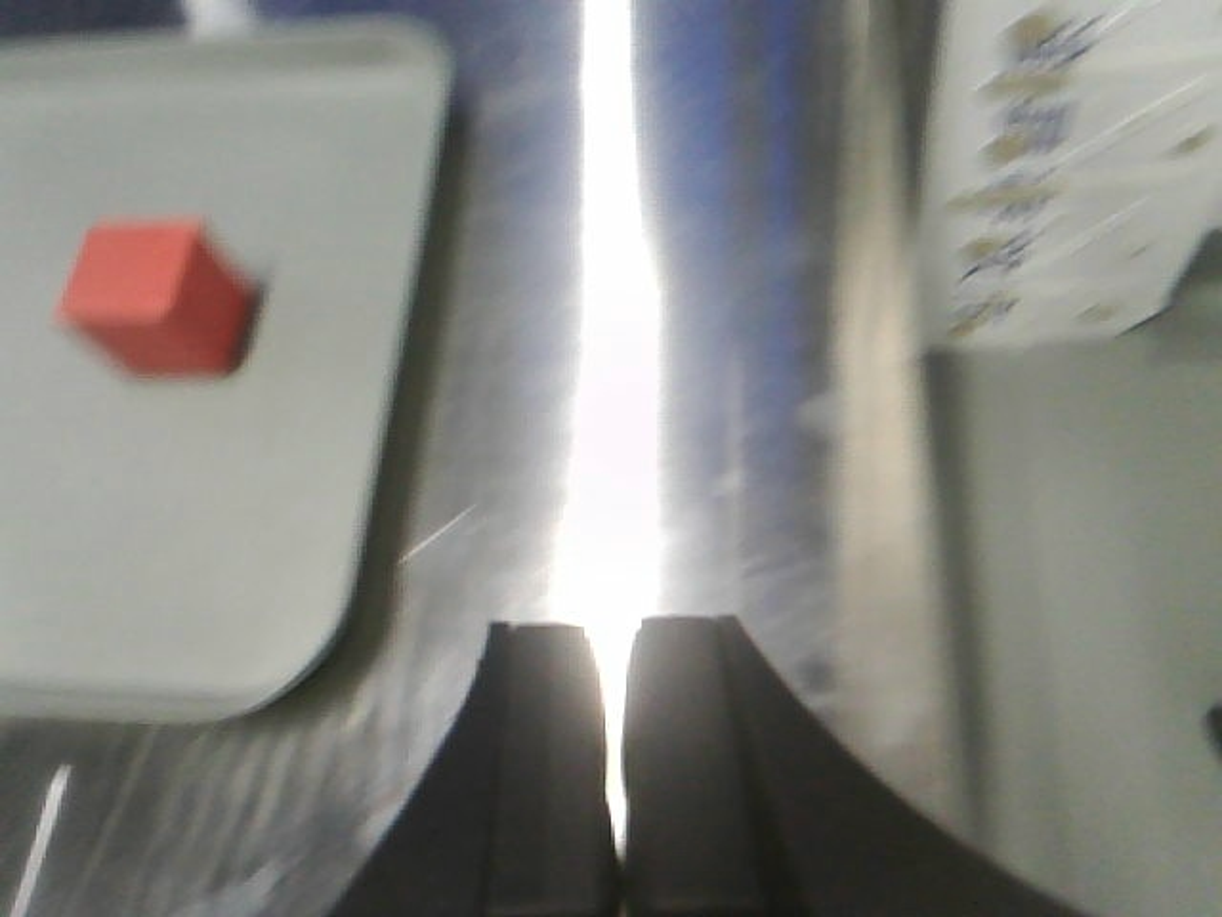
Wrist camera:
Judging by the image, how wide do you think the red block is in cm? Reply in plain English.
I'd estimate 5.8cm.
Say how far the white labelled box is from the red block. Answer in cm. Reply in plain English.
It comes to 84.3cm.
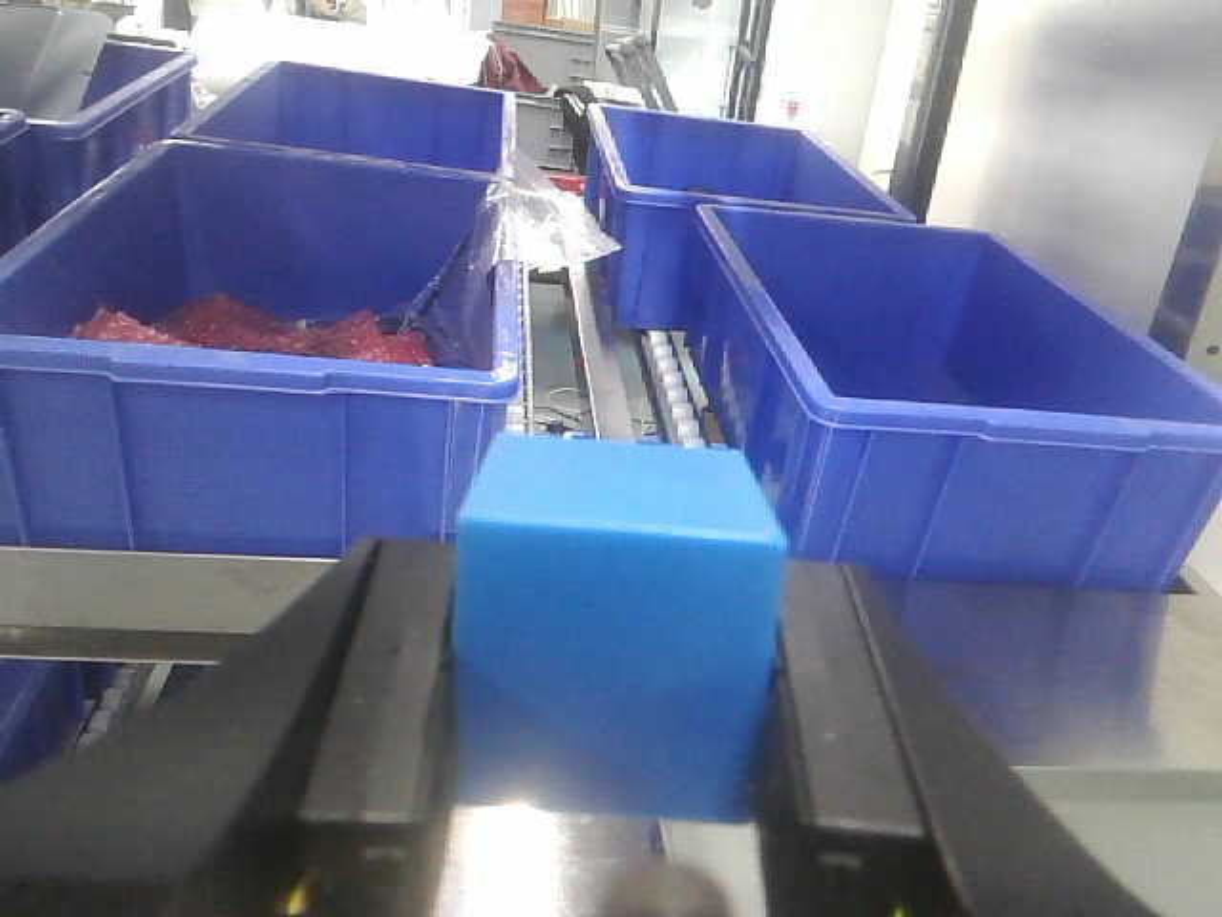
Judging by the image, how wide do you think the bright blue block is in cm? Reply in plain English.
I'd estimate 3.2cm.
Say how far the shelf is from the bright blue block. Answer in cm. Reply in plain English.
It comes to 60.4cm.
